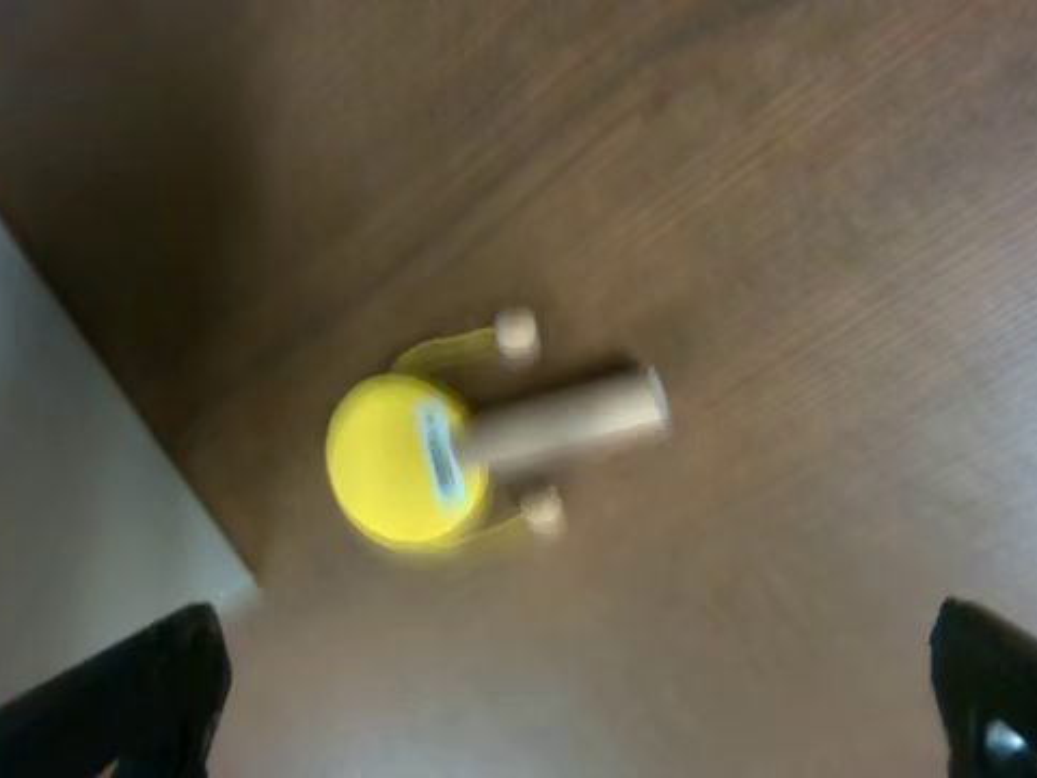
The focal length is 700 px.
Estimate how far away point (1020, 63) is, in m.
0.165
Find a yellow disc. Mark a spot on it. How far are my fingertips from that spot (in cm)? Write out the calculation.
Where the fingertips would meet: pixel (560, 644), depth ≈ 9.5 cm
Yellow disc: pixel (407, 493), depth ≈ 20.5 cm
Forward = object depth - fingertip depth = 20.5 - 9.5 = 11.0 cm
Right of the fingertips ≈ -4.5 cm
Down from the fingertips ≈ -0.3 cm
Distance = √(forward² + right² + down²) = √(11.0² + (-4.5)² + (-0.3)²) = 11.9 cm
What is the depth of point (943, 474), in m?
0.183
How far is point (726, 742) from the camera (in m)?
0.206
